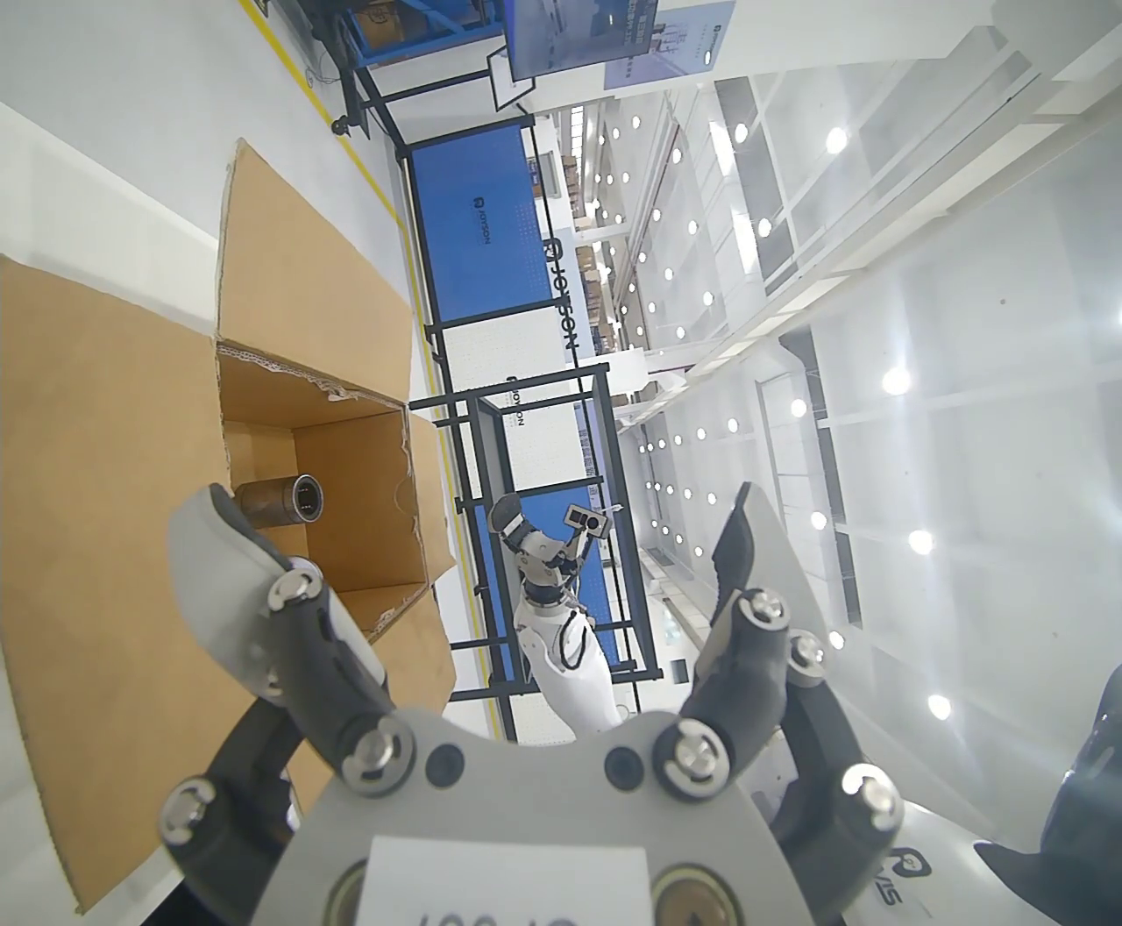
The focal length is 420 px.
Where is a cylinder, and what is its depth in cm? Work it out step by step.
Location: (294, 500)
Opposite edges: (275, 479), (282, 525)
Apparent size = √((282 - 275)² + (525 - 479)²) = 47 px
Real size ≈ 4.8 cm
Distance = focal length · real size / apparent size = 420 · 4.8 / 47 = 42.9 cm
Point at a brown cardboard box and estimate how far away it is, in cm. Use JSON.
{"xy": [123, 409], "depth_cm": 16.5}
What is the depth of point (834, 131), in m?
3.519
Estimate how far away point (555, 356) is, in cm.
326.6
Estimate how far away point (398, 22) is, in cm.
233.5
